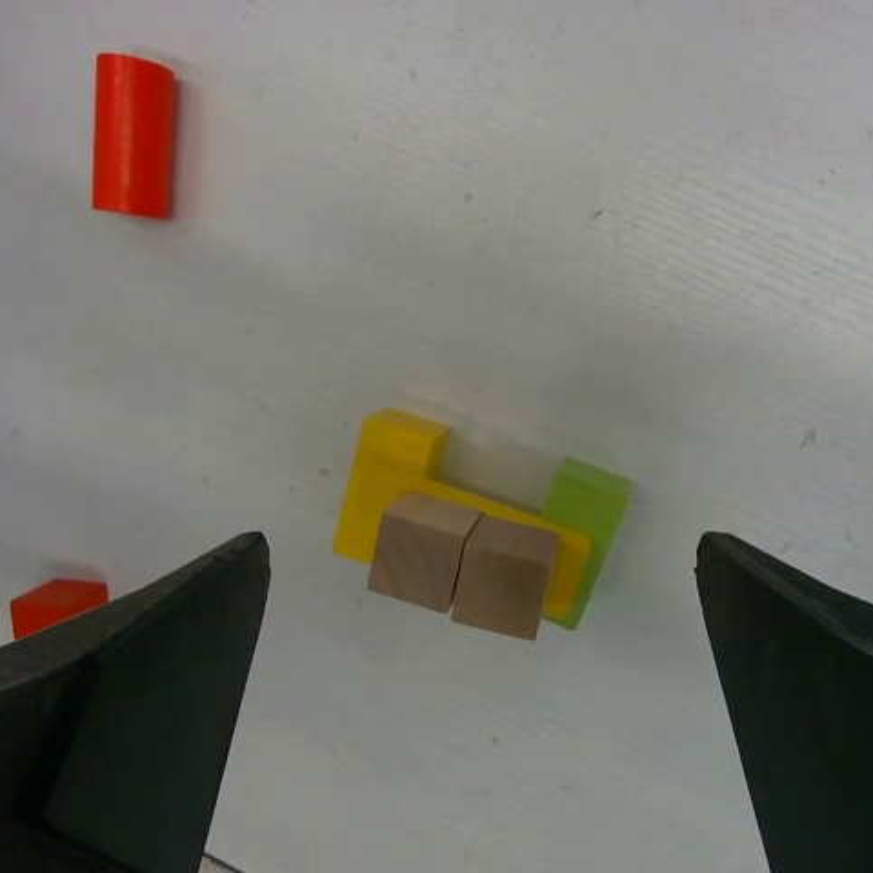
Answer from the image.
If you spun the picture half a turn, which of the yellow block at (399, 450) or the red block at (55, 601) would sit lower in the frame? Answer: the yellow block
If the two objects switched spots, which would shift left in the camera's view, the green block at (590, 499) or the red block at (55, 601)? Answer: the green block
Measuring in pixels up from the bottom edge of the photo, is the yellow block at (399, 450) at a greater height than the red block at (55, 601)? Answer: yes
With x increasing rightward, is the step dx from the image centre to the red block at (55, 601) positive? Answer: no
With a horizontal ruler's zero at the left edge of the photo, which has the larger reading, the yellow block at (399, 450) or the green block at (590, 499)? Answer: the green block
